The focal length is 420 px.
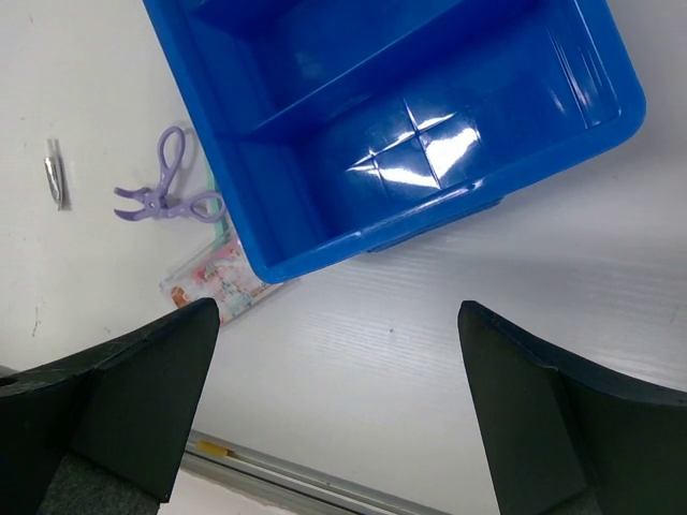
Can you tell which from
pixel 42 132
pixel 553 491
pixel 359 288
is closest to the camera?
pixel 553 491

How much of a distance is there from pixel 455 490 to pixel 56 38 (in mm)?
523

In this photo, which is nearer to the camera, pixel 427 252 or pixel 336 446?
pixel 427 252

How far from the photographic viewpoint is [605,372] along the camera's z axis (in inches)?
3.30

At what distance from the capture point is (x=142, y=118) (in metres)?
0.36

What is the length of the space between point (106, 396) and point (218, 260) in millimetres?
261

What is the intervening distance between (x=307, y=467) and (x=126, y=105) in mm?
354

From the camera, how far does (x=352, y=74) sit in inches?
9.04

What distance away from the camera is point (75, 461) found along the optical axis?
0.07 meters

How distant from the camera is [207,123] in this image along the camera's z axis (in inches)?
9.30

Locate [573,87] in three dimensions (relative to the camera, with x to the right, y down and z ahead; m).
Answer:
(0.122, -0.092, 0.231)

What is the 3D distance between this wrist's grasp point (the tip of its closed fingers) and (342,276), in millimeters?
165

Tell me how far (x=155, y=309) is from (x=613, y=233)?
0.38m

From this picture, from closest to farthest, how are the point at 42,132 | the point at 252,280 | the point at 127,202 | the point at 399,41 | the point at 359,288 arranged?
1. the point at 399,41
2. the point at 359,288
3. the point at 252,280
4. the point at 127,202
5. the point at 42,132

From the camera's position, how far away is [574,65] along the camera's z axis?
211 mm

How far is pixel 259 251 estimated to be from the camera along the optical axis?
9.30 inches

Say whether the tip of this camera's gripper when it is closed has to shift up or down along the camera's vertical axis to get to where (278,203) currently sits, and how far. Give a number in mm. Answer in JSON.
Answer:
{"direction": "up", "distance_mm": 51}

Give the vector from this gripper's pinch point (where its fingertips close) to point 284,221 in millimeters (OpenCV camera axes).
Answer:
(-37, -40, 115)

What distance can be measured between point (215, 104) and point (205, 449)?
1.078ft

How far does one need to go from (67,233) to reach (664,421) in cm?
50.9

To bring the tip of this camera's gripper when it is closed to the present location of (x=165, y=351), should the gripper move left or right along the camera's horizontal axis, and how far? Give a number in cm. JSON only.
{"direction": "left", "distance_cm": 4.3}

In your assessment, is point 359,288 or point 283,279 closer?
point 283,279

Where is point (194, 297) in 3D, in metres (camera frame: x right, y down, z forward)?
(-0.134, 0.037, 0.355)

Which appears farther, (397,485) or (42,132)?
(42,132)

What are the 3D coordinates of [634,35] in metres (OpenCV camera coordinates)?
(0.149, -0.116, 0.221)

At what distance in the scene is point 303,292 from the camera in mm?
330

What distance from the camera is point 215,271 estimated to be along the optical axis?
0.34m
